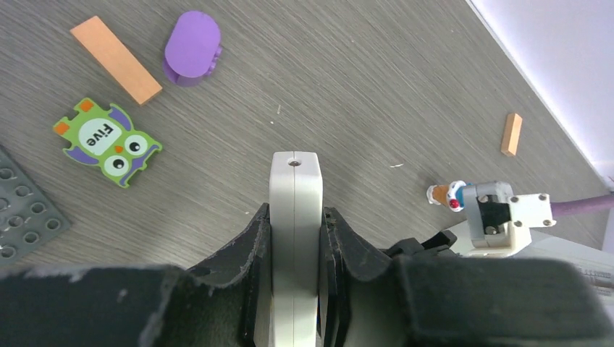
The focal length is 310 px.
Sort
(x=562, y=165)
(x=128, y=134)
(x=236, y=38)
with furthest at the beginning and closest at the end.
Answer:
1. (x=562, y=165)
2. (x=236, y=38)
3. (x=128, y=134)

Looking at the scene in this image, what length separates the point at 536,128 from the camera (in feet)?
2.037

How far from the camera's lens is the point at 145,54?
287mm

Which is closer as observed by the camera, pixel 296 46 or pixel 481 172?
pixel 296 46

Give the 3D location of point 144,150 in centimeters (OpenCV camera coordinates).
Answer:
(-14.0, -2.1, 26.8)

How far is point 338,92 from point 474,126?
0.277m

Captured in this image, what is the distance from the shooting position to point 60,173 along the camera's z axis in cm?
25.3

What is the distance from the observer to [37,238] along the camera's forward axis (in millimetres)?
236

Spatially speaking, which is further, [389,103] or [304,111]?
[389,103]

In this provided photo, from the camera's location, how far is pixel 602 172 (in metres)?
0.764

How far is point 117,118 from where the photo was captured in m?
0.259

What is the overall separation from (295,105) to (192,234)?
17.8 centimetres

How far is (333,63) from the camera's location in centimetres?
38.8

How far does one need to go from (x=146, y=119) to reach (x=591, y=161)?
0.946m

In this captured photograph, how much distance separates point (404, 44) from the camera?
0.449m

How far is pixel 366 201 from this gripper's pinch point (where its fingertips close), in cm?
26.9

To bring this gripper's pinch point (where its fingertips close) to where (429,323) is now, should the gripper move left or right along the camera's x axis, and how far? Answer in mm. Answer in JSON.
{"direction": "right", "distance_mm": 17}

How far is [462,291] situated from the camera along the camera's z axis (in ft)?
0.108

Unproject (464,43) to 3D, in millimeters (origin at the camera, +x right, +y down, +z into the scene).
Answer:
(262, -219, 517)

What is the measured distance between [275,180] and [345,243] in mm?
35

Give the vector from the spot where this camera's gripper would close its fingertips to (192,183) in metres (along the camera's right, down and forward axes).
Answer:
(-0.107, -0.009, 0.154)

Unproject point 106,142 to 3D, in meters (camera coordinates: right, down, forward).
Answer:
(-0.164, -0.026, 0.254)

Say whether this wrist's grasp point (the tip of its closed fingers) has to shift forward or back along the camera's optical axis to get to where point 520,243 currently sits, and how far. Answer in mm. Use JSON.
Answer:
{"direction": "forward", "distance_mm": 34}

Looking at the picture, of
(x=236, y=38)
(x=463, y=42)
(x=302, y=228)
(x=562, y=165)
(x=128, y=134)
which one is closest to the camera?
(x=302, y=228)

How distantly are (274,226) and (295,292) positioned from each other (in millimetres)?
30

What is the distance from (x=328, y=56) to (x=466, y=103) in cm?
27.2

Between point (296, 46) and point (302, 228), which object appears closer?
point (302, 228)
